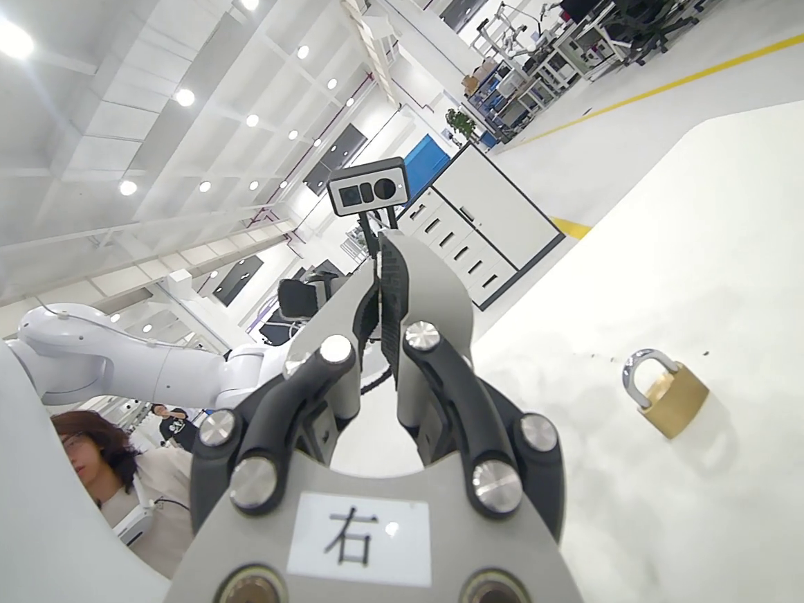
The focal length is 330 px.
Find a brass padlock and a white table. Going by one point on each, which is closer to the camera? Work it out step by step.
Brass padlock: at (668, 390), depth ≈ 21.5 cm
White table: at (679, 221), depth ≈ 35.6 cm
Comparison: 21.5 < 35.6
Answer: brass padlock
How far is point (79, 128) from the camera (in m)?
2.968
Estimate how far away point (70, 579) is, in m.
0.249
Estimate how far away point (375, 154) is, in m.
6.237
